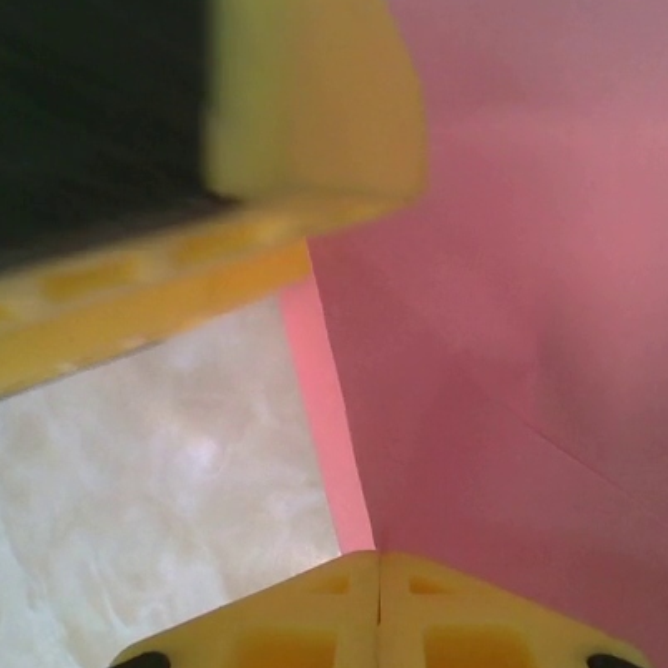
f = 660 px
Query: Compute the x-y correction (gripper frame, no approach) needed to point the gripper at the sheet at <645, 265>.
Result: right 4.3 centimeters / up 3.7 centimeters
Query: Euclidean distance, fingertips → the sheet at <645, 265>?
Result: 6.5 centimeters
